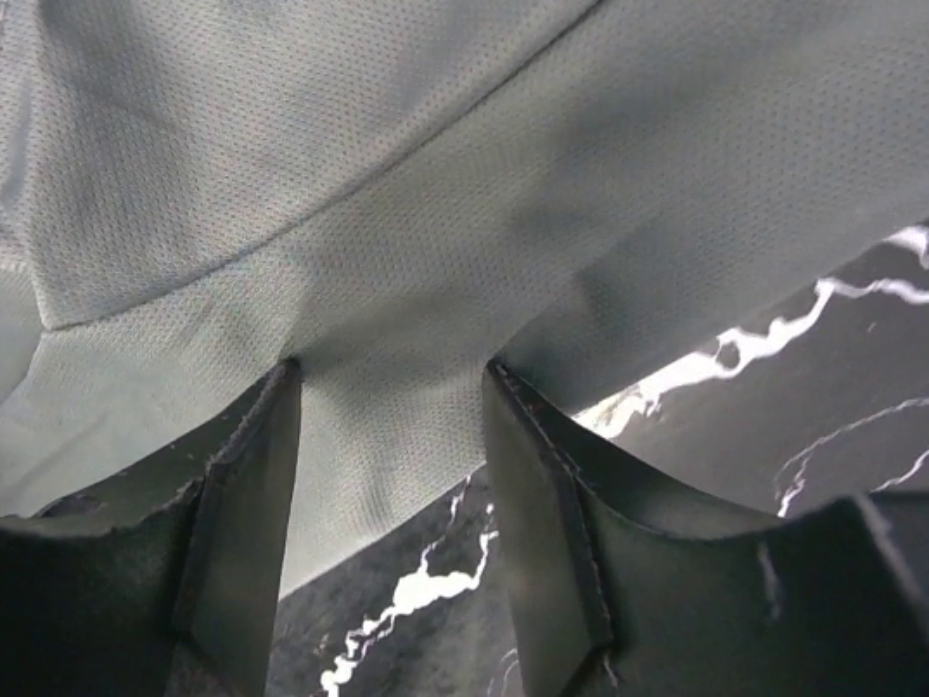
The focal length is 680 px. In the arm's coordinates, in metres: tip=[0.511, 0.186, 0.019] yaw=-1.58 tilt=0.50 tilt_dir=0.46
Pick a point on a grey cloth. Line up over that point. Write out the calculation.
Grey cloth: pixel (443, 75)
Going straight down, the gripper lands at: (389, 377)
Error right in the picture ≈ 0.011 m
Error up in the picture ≈ 0.065 m
Picture right, in the arm's axes = (cos(yaw), sin(yaw)) = (cos(-1.58), sin(-1.58)) = (-0.009, -1.000)
Picture up, in the arm's axes = (-sin(yaw), cos(yaw)) = (1.000, -0.009)
Move = error right × picture right + error up × picture up = 0.011 × (-0.009, -1.000) + 0.065 × (1.000, -0.009) = (0.065, -0.012) m
New position = tip + move = (0.511, 0.186) + (0.065, -0.012) = (0.576, 0.174) m
Length of the move = √(0.065² + (-0.012)²) = 0.066 m
Lined up before the move (within 0.02 m)? 0.066 ≥ 0.02, so no
